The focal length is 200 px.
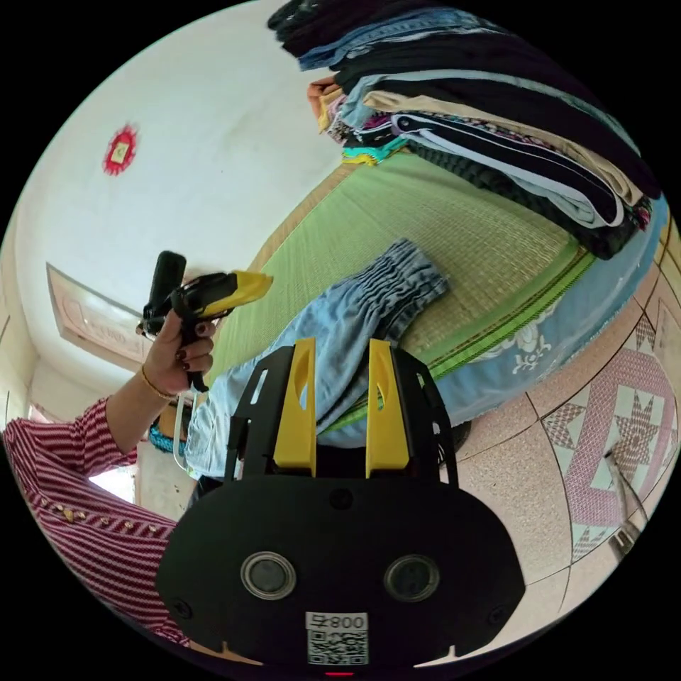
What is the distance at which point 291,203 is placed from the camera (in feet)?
3.316

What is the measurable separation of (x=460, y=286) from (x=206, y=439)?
1010 mm

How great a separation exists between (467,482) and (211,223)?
6.334 ft

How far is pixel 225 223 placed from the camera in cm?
97.2

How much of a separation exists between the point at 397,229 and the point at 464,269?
0.203 metres

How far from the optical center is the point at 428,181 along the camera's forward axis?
365mm

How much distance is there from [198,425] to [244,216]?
1.192 meters

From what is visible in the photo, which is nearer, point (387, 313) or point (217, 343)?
point (387, 313)

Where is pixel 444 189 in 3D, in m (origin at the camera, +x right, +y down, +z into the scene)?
(0.218, -0.338, 0.321)

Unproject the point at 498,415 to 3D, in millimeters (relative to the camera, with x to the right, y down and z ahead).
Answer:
(643, 289, 656)

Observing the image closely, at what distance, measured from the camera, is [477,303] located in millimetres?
222

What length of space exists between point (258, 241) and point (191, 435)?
3.964ft

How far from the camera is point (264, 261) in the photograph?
3.261ft

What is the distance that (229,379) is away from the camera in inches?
23.81

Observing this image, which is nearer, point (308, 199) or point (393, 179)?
point (393, 179)

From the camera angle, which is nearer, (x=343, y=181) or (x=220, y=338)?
(x=343, y=181)

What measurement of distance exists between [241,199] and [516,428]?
70.63 inches

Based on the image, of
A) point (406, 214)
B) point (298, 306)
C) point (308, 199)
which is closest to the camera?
point (406, 214)

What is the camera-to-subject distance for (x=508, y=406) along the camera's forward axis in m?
0.636

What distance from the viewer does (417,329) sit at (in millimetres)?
270

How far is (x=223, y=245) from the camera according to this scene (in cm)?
107.4

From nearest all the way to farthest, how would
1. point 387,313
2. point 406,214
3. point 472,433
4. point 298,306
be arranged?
point 387,313 < point 406,214 < point 298,306 < point 472,433

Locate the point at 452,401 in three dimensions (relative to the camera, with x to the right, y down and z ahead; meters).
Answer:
(0.158, 0.080, 0.259)
